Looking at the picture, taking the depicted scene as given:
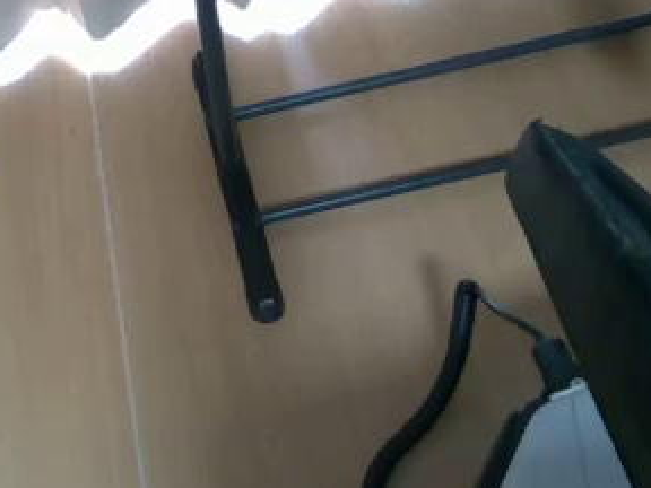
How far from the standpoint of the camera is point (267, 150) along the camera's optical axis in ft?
3.021

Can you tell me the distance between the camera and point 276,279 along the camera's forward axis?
85.3 cm

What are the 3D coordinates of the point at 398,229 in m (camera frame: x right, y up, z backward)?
(0.081, 0.019, -0.884)

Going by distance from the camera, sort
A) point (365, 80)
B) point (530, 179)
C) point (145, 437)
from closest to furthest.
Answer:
point (530, 179) → point (145, 437) → point (365, 80)

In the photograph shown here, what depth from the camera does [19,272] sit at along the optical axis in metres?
0.847

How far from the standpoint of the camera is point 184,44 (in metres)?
0.982

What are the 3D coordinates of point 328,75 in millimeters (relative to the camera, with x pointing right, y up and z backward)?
(3, 224, -967)

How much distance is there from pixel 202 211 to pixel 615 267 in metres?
0.761

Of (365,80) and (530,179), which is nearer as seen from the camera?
(530,179)

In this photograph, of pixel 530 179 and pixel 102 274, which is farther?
pixel 102 274

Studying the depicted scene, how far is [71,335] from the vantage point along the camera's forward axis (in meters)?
0.818

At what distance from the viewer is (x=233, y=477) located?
2.490 feet

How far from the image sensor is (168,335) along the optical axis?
82.2 cm

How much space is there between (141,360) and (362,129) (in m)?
0.394

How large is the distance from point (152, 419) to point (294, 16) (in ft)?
1.874

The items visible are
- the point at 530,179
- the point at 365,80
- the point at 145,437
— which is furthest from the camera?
the point at 365,80

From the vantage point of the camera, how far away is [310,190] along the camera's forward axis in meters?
0.902

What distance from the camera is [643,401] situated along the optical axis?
147mm

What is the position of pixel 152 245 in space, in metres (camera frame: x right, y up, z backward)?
(-0.209, -0.001, -0.865)

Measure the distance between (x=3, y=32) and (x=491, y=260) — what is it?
68.9 centimetres

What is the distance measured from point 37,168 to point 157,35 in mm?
255

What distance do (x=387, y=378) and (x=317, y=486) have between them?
13.5cm
